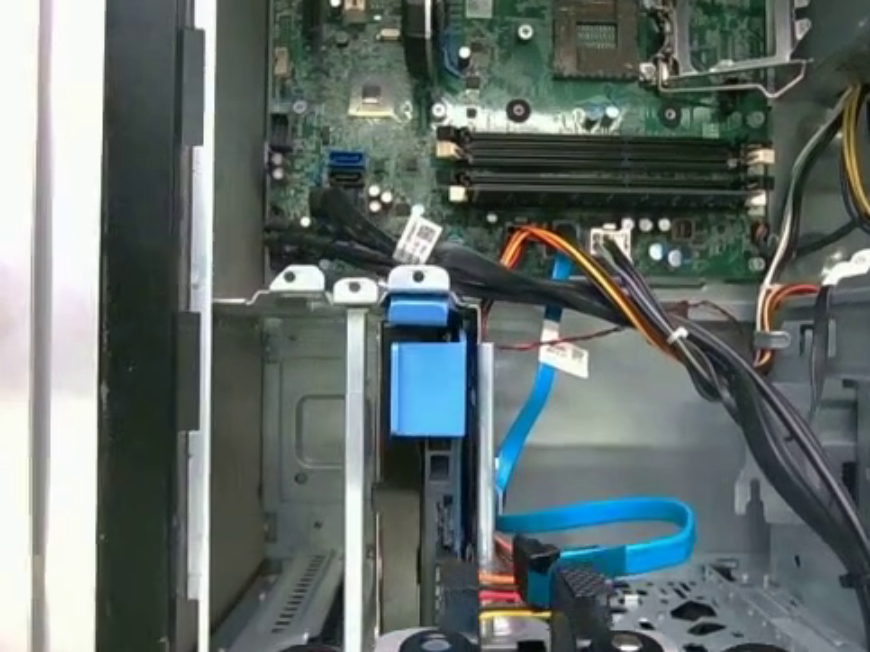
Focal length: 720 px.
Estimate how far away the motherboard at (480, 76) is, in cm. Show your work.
Real size ≈ 23.5 cm
Endpoints: (270, 73), (760, 82)
Size in pixels = √((760 − 270)² + (82 − 73)²) = 490 px
Distance = focal length × real size ÷ size in pixels = 720 × 23.5 ÷ 490 = 34.5 cm
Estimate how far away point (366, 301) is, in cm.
20.0
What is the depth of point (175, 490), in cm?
18.5
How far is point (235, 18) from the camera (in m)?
0.274
